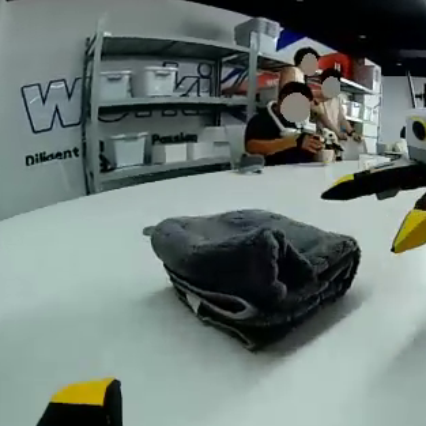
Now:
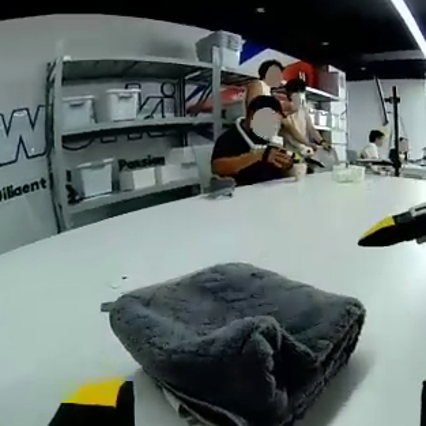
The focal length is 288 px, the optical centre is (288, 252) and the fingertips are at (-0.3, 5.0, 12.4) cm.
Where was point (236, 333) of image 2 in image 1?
[254, 230]
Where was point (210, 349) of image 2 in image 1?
[232, 242]
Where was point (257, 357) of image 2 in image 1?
[267, 248]
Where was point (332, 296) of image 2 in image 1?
[332, 234]
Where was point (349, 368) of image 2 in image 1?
[343, 301]
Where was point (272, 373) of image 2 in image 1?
[277, 262]
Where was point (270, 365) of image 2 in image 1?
[275, 255]
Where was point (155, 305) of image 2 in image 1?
[190, 228]
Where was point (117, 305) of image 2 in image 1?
[159, 226]
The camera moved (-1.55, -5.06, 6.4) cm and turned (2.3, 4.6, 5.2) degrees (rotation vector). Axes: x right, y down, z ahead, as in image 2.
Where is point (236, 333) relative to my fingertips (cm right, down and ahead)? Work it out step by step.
Match in image 1: (254, 230)
Lens distortion: small
Without the rotation = (254, 230) rotated by (-2.3, -4.6, -5.2) degrees = (229, 246)
Disparity in y = 246 - 333 = -87 px
Pixels from centre = 246 - 252 = -6 px
Depth = (focal length * move down - pixels from centre * move ahead) / disparity = (288 * (-5.06) - (-6) * 6.4) / (-87) = (-1457.28 - (-38.4)) / (-87) = -1418.88 / (-87) = 16.3 cm
Right of the camera: about -3.1 cm
Down from the camera: about 4.8 cm
Offset = (right, down, depth) - fingertips = (-3.1, 4.8, 16.3) - (-0.3, 5.0, 12.4) = (-2.8, -0.2, 3.9) cm
Between the fingers? no
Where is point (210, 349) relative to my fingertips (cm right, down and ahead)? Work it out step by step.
Match in image 1: (232, 242)
Lens distortion: too large to triangulate
Depth by eye: about 15.6 cm
Right of the camera: about -4.6 cm
Down from the camera: about 5.6 cm
Offset = (right, down, depth) - fingertips = (-4.6, 5.6, 15.6) - (-0.3, 5.0, 12.4) = (-4.3, 0.6, 3.2) cm
Between the fingers? no
